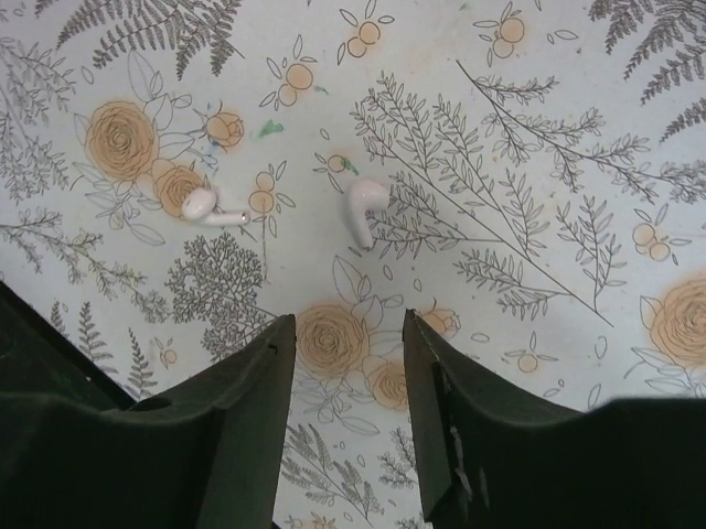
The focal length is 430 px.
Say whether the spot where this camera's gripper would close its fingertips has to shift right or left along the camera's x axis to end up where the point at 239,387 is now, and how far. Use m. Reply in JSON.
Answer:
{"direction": "left", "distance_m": 0.021}

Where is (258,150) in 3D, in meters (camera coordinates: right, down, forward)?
(-0.046, -0.058, 0.210)

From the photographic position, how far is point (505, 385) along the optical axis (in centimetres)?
8.7

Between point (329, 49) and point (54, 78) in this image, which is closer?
point (329, 49)

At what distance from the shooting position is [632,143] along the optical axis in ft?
0.601

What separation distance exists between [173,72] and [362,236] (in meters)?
0.122

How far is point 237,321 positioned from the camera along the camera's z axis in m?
0.229

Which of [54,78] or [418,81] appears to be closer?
[418,81]

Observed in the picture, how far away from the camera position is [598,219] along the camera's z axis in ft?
0.627

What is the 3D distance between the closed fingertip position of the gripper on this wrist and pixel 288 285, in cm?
7.9

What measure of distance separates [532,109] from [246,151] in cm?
13.2

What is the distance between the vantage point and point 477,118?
19.1 centimetres

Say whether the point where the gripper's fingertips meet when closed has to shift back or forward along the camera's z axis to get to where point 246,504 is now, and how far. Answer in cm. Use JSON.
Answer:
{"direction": "back", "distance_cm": 6.5}

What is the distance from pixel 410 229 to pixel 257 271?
80mm

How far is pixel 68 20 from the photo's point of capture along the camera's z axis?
21.2 cm

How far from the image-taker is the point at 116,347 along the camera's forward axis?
0.801 ft

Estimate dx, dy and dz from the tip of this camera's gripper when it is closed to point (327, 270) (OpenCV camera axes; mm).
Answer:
(-12, -18, 66)

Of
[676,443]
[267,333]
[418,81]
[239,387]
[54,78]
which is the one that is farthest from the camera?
[54,78]

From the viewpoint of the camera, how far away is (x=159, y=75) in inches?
8.28

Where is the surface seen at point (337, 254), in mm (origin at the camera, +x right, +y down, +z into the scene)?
(-8, -7, 213)

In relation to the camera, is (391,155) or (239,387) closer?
(239,387)

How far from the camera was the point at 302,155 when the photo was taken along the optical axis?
0.678 ft

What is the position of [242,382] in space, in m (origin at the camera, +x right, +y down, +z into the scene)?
(-0.022, 0.023, 0.087)

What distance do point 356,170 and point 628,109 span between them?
11.9cm

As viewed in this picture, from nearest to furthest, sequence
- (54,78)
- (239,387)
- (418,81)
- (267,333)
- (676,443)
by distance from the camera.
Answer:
(676,443) < (239,387) < (267,333) < (418,81) < (54,78)

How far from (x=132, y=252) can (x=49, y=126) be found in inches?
3.09

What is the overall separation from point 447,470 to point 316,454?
17.1 cm
